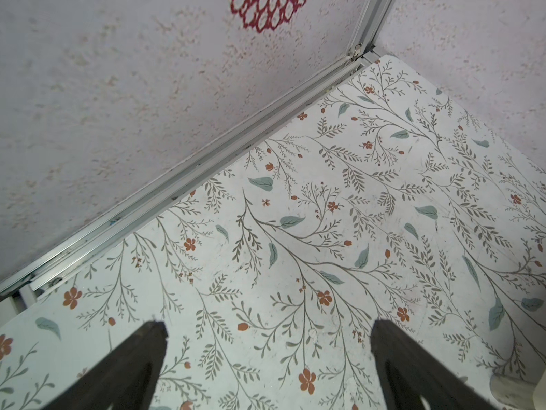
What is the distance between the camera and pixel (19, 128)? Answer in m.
About 0.185 m
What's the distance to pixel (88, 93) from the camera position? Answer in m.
About 0.203 m
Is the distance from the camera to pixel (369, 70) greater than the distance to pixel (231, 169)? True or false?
True
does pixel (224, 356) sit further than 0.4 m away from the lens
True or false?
False
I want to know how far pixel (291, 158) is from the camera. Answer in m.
About 0.317 m
